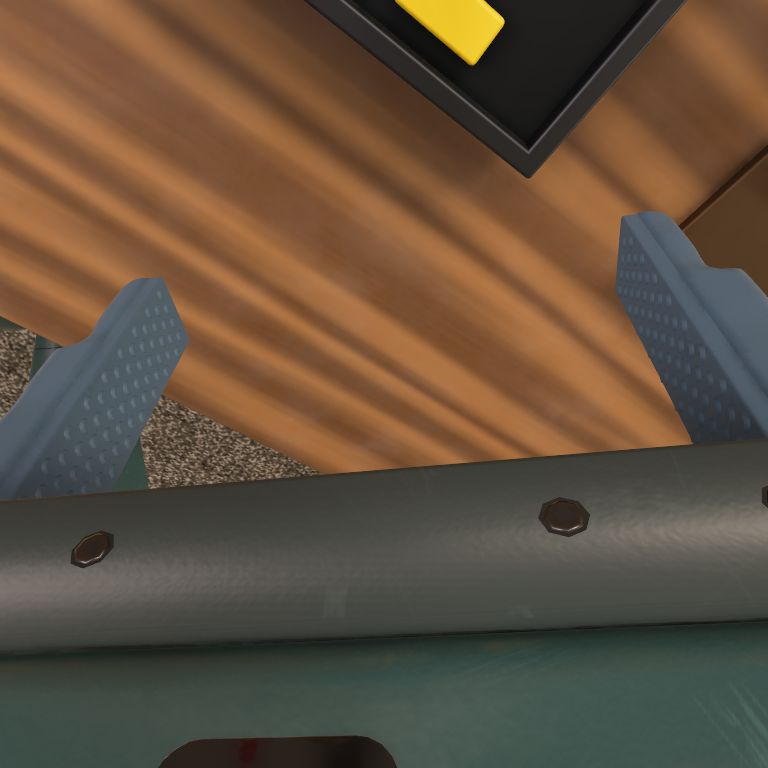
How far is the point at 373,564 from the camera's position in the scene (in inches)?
2.31

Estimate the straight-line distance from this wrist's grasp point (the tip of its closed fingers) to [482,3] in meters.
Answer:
0.147

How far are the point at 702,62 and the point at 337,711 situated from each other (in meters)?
0.336

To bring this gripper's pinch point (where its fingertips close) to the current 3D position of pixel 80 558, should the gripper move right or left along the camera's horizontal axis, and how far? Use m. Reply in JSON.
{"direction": "left", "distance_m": 0.033}

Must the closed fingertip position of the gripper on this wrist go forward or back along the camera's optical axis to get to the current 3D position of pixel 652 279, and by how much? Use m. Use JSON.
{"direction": "back", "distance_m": 0.033}

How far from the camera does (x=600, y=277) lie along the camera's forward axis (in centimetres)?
35.9

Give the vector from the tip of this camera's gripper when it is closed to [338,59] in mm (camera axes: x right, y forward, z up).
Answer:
(-23, 139, 131)

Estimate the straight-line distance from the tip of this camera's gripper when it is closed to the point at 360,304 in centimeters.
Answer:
22.7

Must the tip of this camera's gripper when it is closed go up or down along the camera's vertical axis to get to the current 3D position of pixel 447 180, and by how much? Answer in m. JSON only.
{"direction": "up", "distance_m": 0.085}

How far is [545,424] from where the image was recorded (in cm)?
43.5

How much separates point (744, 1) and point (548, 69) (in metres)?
0.105

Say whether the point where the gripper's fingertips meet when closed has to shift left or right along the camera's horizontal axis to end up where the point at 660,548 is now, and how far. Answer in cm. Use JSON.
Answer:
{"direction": "right", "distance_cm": 2.5}

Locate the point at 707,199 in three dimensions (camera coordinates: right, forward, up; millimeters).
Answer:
(175, 326, 100)

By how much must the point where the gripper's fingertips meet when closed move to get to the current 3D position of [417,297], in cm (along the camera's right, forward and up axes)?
(2.0, 22.1, 2.8)

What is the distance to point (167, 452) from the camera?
62.48 inches

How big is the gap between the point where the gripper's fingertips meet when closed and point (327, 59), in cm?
19.3

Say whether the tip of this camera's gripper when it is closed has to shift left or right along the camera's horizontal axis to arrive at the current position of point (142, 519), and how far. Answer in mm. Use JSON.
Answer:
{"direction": "left", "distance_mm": 28}

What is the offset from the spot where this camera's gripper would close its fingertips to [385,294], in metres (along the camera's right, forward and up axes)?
(0.000, 0.220, 0.030)

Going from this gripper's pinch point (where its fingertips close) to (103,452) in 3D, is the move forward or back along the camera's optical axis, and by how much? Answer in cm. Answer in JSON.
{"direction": "back", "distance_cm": 3.1}
